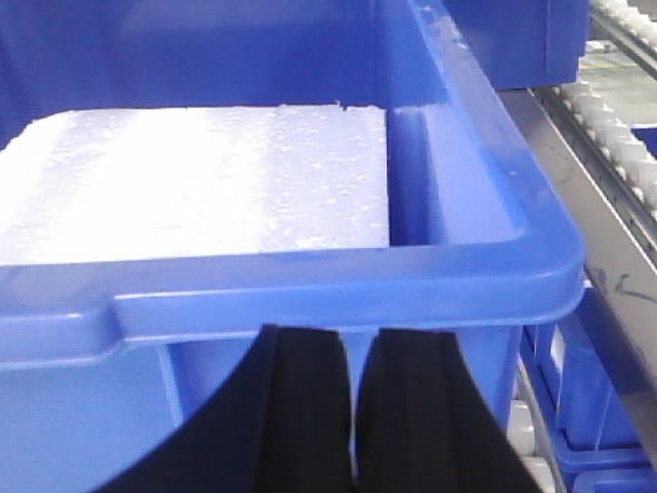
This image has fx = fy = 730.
From where the picture was taken, the surface at (x=510, y=321) is about 17 centimeters away.
From where the picture was taken, the surface at (x=30, y=391) is about 20 centimeters away.
From where the picture was taken, the surface at (x=135, y=238) is about 36 centimeters away.
From where the picture was taken, the surface at (x=371, y=281) is about 17 centimeters away.
